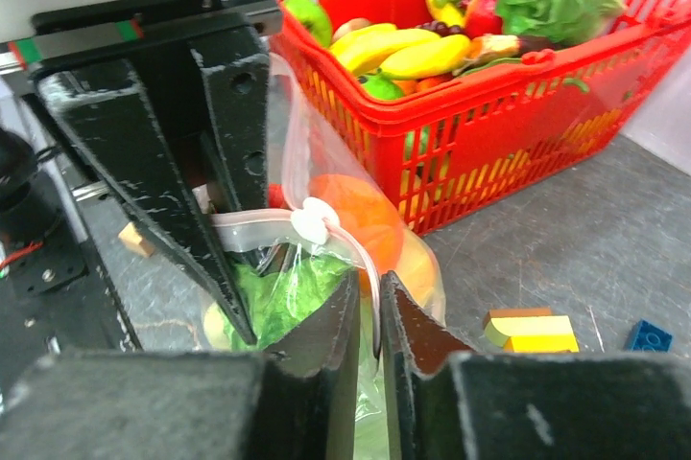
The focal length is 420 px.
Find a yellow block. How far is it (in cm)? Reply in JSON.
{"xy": [515, 342], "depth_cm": 40.2}
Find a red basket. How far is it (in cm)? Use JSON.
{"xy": [524, 117], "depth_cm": 38.6}
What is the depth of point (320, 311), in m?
0.104
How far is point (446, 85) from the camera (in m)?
0.289
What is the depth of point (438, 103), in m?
0.288
